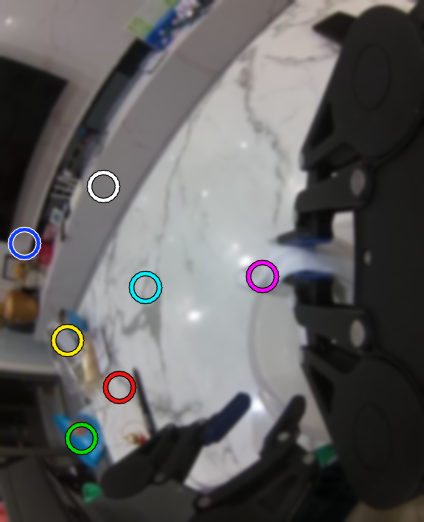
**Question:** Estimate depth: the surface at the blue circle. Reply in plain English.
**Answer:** 1610 mm from the camera.

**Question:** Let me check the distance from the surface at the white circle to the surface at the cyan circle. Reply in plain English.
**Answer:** About 1178 mm.

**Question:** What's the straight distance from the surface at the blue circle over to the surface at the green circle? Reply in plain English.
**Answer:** 1642 mm

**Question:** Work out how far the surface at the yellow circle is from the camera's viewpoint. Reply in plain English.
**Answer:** Roughly 501 mm.

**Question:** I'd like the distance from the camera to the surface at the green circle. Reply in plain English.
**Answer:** I'd say 541 mm.

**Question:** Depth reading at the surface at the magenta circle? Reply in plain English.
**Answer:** 135 mm.

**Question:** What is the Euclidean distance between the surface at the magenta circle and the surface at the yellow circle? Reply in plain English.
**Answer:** I'd say 539 mm.

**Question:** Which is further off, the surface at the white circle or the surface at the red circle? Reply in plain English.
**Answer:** The surface at the white circle is the more distant one.

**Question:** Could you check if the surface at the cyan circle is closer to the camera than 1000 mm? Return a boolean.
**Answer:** true

